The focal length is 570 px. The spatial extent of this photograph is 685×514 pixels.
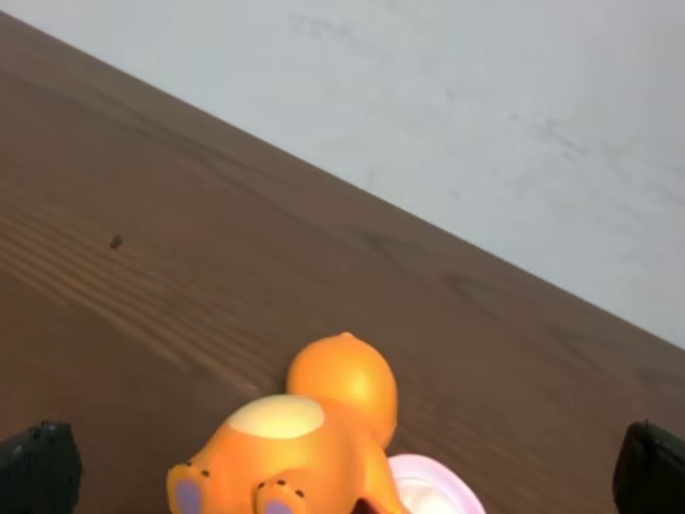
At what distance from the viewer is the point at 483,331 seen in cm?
49.2

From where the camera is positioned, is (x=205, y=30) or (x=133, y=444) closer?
(x=133, y=444)

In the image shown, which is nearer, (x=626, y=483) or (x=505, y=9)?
(x=626, y=483)

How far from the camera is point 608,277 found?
0.611m

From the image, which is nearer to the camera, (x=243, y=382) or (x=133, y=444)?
(x=133, y=444)

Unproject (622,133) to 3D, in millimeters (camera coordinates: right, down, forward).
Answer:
(269, -118, 542)

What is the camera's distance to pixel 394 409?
0.300 m

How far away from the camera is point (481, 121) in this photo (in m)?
0.568

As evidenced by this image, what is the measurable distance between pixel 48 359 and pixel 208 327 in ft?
0.317

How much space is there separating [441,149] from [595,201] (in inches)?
6.49

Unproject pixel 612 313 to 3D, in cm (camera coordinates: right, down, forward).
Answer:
(29.9, 6.3, 62.9)

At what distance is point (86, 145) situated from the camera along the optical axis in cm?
48.2

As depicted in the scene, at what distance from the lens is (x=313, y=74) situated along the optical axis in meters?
0.587

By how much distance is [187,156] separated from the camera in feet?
1.761

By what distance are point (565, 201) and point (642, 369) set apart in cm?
18.1

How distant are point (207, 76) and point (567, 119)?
1.237 feet

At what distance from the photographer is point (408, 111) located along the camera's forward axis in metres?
0.580

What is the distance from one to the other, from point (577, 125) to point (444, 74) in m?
0.137

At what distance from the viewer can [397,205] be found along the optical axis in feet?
2.072

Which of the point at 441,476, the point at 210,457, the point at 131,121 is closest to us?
the point at 210,457

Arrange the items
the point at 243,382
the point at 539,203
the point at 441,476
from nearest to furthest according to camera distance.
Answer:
the point at 441,476 → the point at 243,382 → the point at 539,203

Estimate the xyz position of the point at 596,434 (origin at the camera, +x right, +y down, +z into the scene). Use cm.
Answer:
(19.5, 13.6, 43.6)

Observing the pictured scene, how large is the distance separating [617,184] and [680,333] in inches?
7.55
